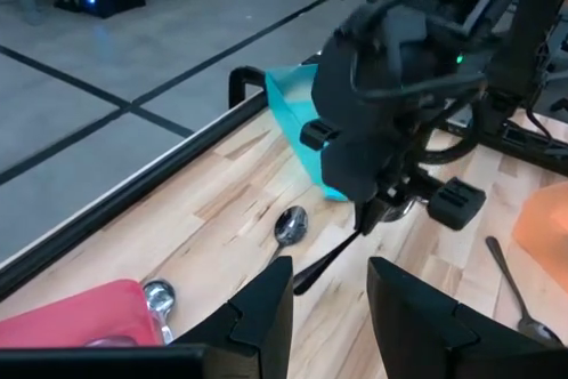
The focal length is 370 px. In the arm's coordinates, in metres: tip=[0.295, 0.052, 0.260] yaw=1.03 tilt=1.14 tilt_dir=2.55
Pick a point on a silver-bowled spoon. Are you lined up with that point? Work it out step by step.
Silver-bowled spoon: pixel (160, 292)
Going straight down, the gripper lands: below the picture
Offset right in the picture ≈ -0.128 m
Offset up in the picture ≈ 0.149 m
Picture right, in the arm's axes = (cos(yaw), sin(yaw)) = (cos(1.03), sin(1.03)) = (0.515, 0.857)
Picture up, in the arm's axes = (-sin(yaw), cos(yaw)) = (-0.857, 0.515)
Move = offset right × picture right + offset up × picture up = -0.128 × (0.515, 0.857) + 0.149 × (-0.857, 0.515) = (-0.194, -0.033) m
Goal = tip + move = (0.295, 0.052) + (-0.194, -0.033) = (0.101, 0.019) m
Distance to move = √((-0.194)² + (-0.033)²) = 0.197 m
Lined up (within 0.02 m)? 0.197 ≥ 0.02, so no
